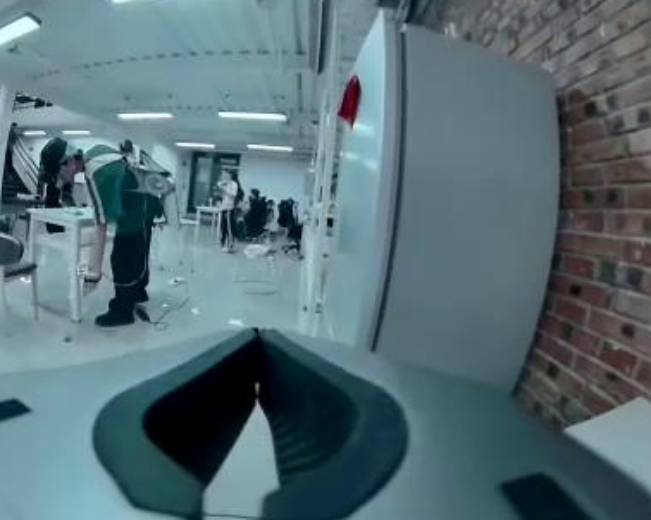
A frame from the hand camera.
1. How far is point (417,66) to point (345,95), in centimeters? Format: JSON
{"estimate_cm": 28.4}
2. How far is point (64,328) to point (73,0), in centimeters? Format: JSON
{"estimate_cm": 306.8}
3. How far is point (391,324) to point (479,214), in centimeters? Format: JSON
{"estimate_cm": 31.6}
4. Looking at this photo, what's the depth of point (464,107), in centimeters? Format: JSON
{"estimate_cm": 52.3}
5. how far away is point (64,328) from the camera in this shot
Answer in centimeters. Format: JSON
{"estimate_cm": 126.3}
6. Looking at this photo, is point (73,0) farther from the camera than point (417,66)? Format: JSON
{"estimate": true}
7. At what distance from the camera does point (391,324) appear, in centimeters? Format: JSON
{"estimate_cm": 60.1}
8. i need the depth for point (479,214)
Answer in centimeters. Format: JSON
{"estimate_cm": 57.8}
